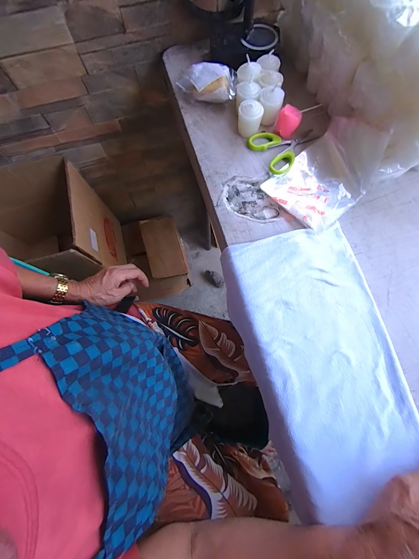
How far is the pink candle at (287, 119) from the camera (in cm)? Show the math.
Edges: (295, 107), (280, 137)
Real span parallel to the image plane ~ 5.3 cm
Apparent span = sqrt((295 - 280)**2 + (137 - 107)**2) = 34 px
Focal length ~ 240 px
Depth = focal length * real span / apparent span = 240 * 5.3 / 34 = 37.4 cm
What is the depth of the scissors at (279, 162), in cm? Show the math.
Edges: (248, 138), (318, 138)
Real span parallel to the image plane ~ 11.3 cm
Apparent span = 318 - 248 = 70 px
Depth = focal length * real span / apparent span = 240 * 11.3 / 70 = 38.7 cm
